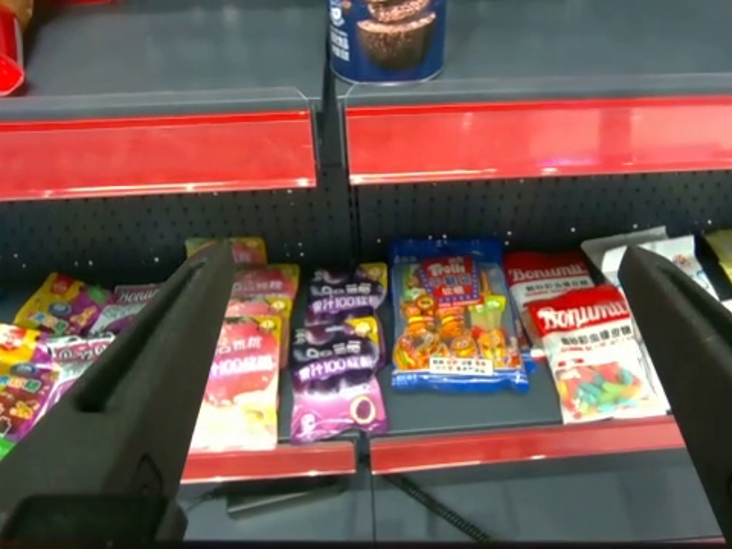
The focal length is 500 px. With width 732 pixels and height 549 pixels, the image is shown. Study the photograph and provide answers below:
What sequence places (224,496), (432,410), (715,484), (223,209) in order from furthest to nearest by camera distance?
(224,496)
(223,209)
(432,410)
(715,484)

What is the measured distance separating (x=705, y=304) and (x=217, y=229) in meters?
0.69

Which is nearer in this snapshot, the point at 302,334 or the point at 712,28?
the point at 712,28

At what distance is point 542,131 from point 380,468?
1.429ft

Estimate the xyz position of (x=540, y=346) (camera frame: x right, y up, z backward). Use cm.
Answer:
(22.4, -9.3, -61.8)

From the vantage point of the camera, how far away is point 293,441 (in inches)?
22.16

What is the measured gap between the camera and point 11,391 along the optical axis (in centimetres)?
65.3

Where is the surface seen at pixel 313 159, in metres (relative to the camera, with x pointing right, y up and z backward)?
(-0.027, 0.062, -0.272)

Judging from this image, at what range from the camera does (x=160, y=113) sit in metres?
0.27

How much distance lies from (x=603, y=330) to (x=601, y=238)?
193 mm

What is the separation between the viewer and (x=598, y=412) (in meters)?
0.57

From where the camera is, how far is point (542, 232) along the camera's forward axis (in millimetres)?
743

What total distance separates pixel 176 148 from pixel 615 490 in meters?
0.98

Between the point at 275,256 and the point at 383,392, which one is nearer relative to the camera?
the point at 383,392

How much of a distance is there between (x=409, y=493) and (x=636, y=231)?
605mm

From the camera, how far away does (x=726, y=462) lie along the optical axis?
0.08 meters

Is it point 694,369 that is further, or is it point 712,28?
point 712,28

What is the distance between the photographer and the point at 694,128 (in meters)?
0.26

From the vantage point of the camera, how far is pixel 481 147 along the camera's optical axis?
26.8 centimetres

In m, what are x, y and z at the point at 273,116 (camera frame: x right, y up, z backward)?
(-0.048, 0.083, -0.265)

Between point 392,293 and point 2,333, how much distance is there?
51.4 cm

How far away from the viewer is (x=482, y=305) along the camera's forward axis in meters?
0.65

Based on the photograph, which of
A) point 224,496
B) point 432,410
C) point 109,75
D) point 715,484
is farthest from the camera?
point 224,496
